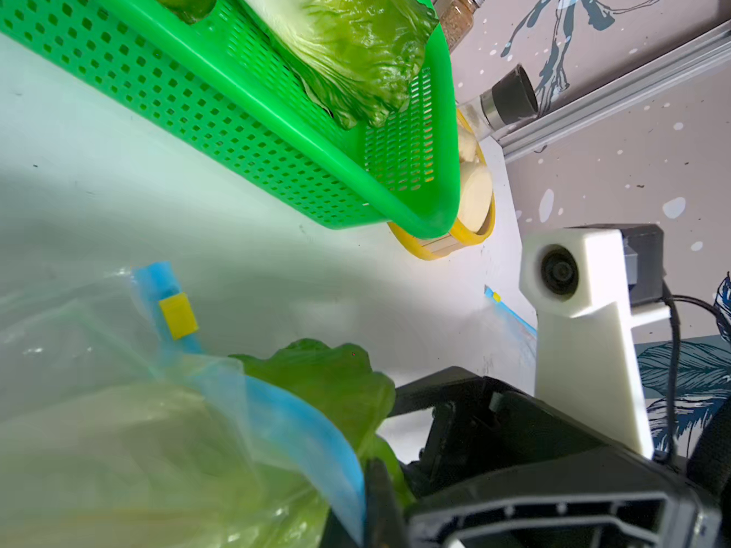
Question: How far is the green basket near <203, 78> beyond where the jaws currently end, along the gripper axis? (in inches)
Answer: 4.2 inches

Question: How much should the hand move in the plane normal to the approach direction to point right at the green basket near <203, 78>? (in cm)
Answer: Left by 6.3 centimetres; up by 8.4 centimetres

